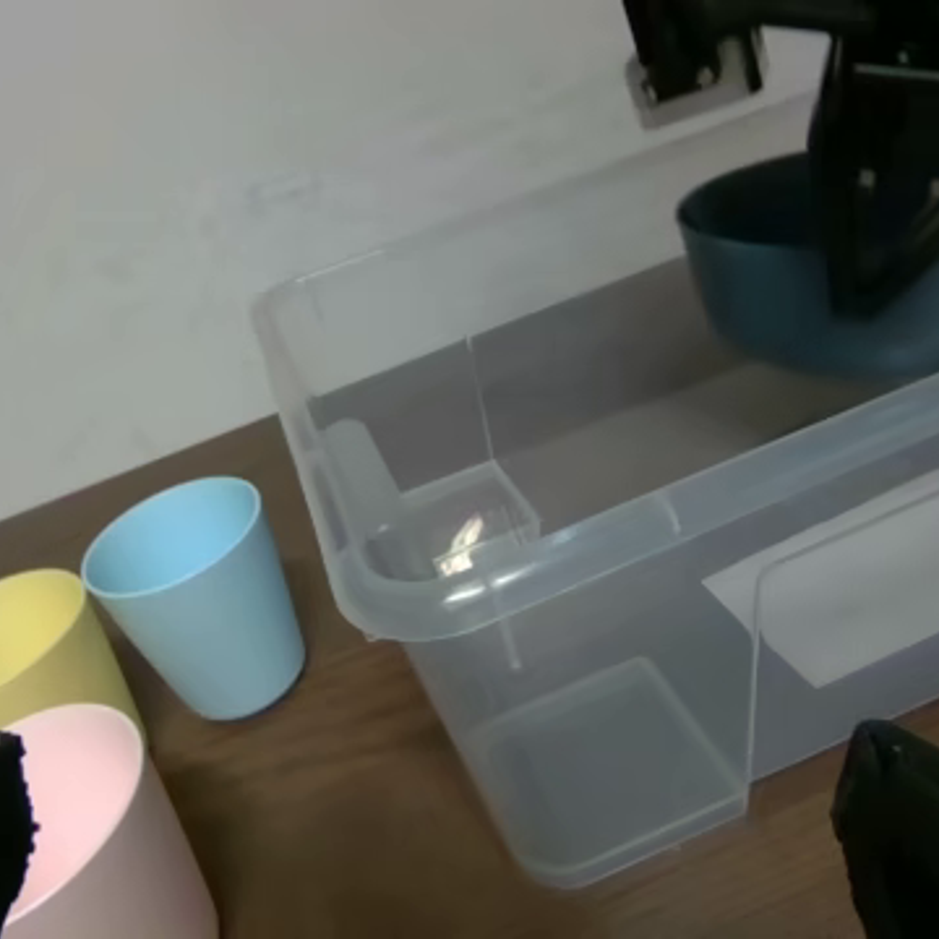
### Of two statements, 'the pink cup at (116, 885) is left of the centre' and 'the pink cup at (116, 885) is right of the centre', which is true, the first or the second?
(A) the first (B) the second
(A) the first

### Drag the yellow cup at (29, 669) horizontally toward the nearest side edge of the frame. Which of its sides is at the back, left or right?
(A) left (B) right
(B) right

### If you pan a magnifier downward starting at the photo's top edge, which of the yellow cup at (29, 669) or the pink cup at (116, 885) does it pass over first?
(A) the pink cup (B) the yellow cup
(B) the yellow cup

